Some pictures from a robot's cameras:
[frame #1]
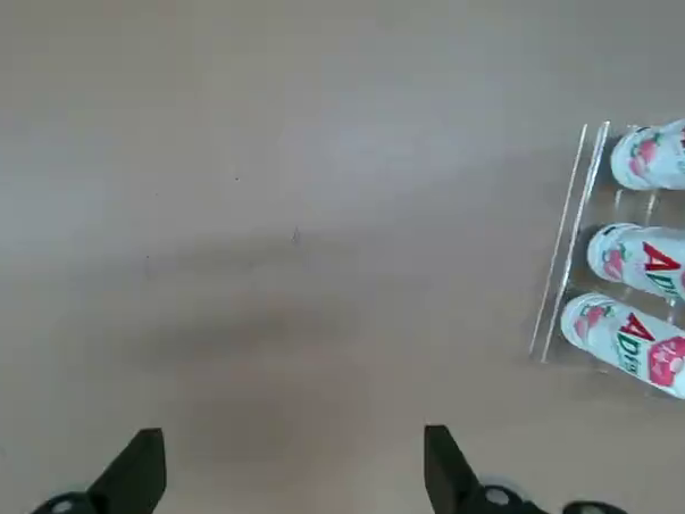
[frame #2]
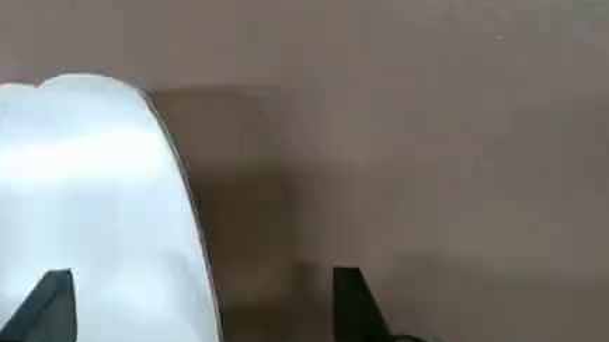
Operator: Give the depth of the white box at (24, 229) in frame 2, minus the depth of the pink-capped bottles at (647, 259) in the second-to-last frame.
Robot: -24.5 cm
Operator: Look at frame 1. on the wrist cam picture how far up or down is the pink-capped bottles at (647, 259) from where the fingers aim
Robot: up by 3.9 cm
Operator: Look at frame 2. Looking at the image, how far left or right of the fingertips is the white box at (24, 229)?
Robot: left by 5.8 cm
